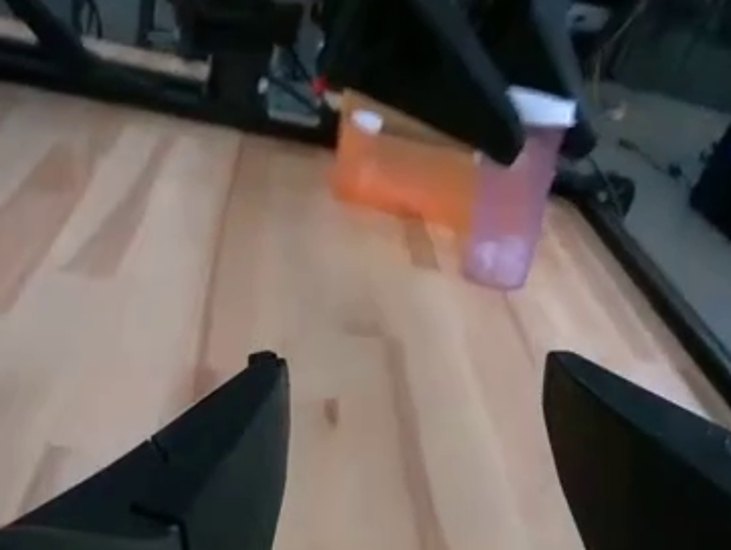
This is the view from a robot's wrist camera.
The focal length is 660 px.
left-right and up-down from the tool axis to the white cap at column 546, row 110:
right by 4.2 centimeters, up by 3.2 centimeters
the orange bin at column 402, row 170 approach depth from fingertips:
43.6 centimeters
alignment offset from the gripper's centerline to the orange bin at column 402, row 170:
right by 1.4 centimeters, down by 5.4 centimeters
